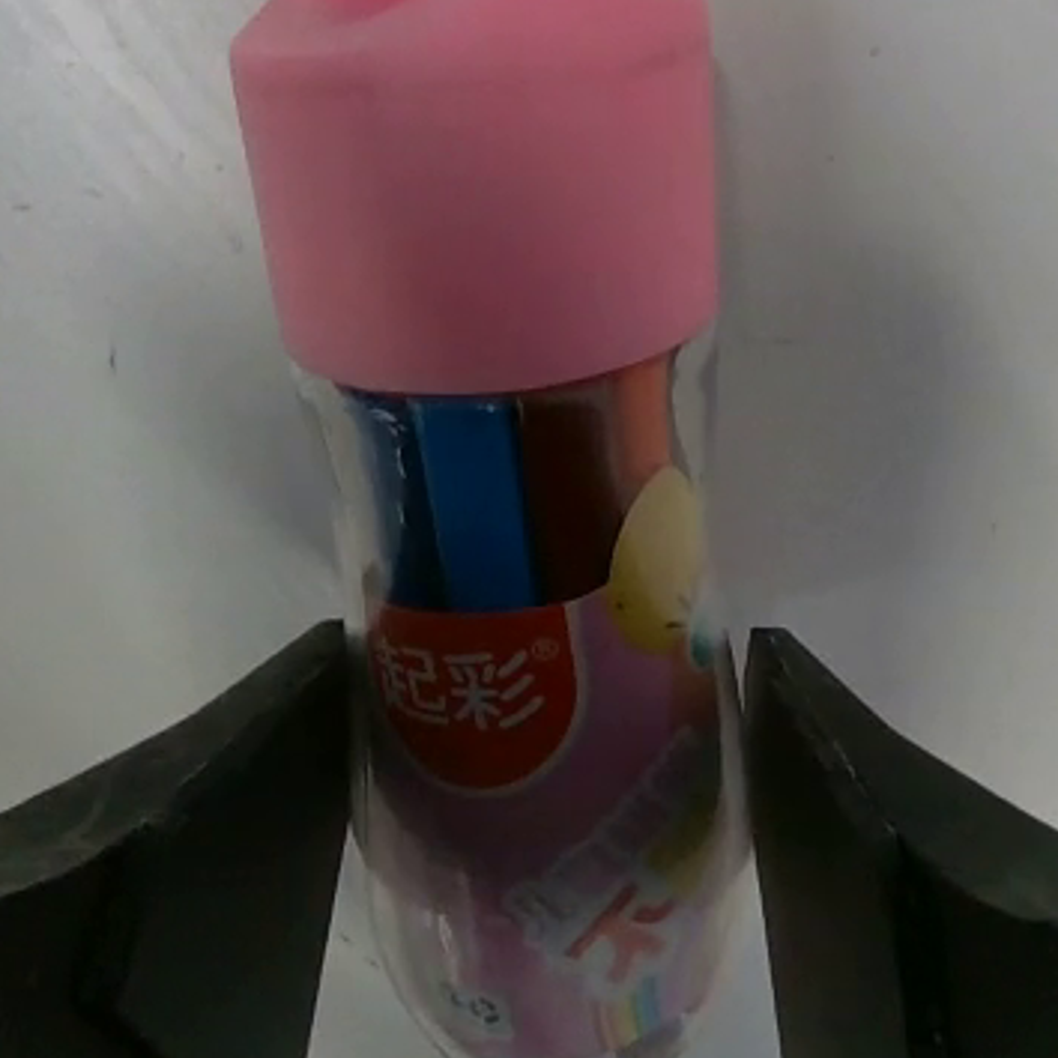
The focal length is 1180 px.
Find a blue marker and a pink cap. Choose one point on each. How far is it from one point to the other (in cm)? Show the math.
Blue marker: at (467, 437), depth ~ 10.7 cm
Pink cap: at (473, 115), depth ~ 9.5 cm
Difference across the image ~ 2.6 cm
Depth difference = 10.7 - 9.5 = 1.2 cm
Total distance = sqrt(difference across the image**2 + depth difference**2) = sqrt(2.6**2 + 1.2**2) = 2.9 cm
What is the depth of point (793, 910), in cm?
10.9
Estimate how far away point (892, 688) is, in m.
0.166
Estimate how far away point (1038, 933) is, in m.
0.048
